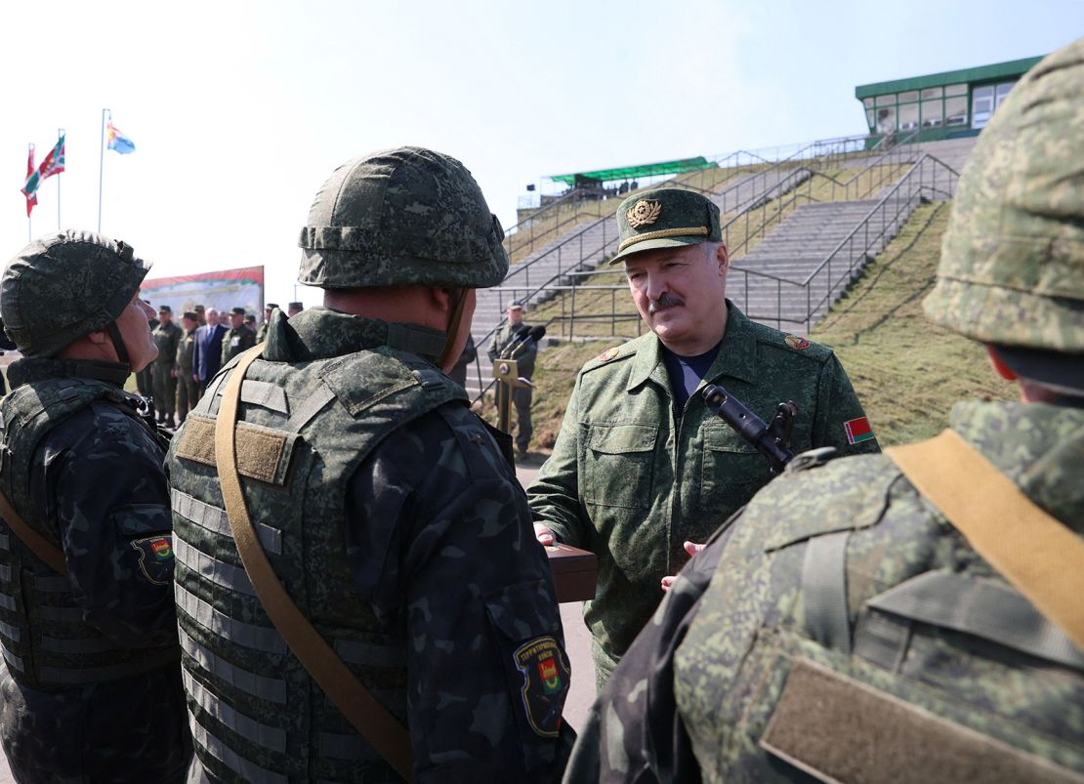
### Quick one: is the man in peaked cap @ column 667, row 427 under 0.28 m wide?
No.

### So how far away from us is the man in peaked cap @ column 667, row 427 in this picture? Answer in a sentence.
That's 2.02 m.

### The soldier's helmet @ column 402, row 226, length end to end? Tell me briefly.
Probably 0.29 m.

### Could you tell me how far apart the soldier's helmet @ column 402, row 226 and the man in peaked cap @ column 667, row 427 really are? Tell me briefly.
Around 0.56 m.

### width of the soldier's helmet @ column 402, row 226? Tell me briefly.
Around 0.20 m, I'd say.

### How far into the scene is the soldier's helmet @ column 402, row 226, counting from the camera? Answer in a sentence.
It's roughly 1.81 m from the lens.

